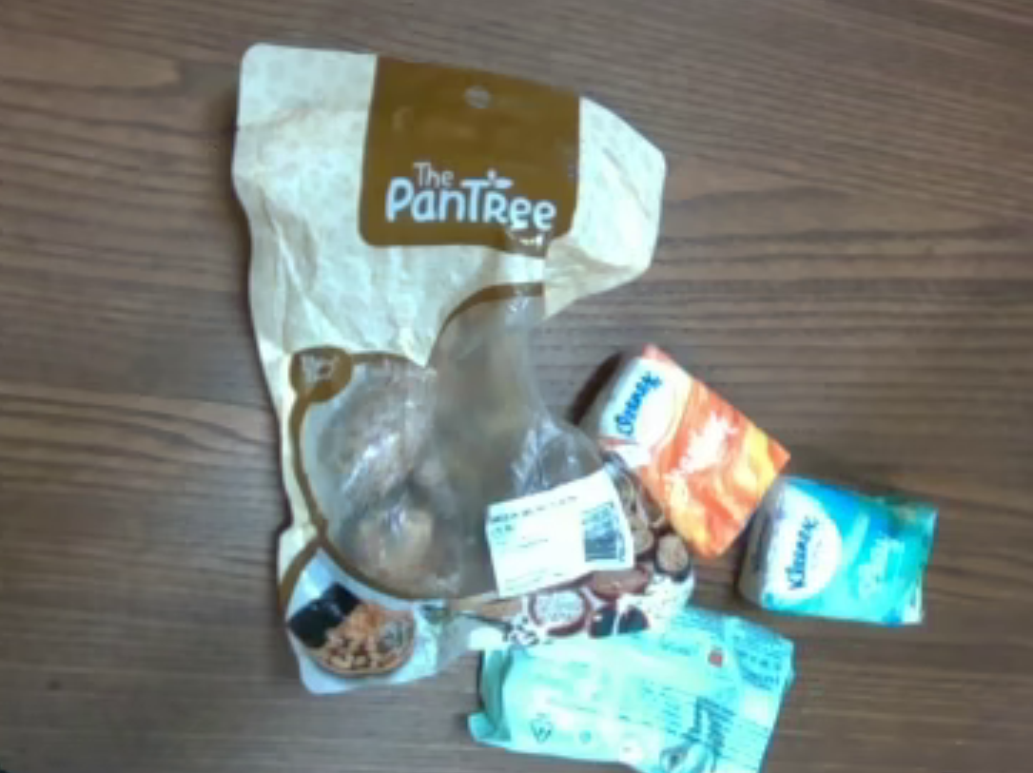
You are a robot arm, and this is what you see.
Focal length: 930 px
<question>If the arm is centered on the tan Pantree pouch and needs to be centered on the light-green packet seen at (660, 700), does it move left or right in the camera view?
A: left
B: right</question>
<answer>B</answer>
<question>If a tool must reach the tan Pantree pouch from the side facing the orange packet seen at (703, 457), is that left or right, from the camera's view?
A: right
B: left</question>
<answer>A</answer>
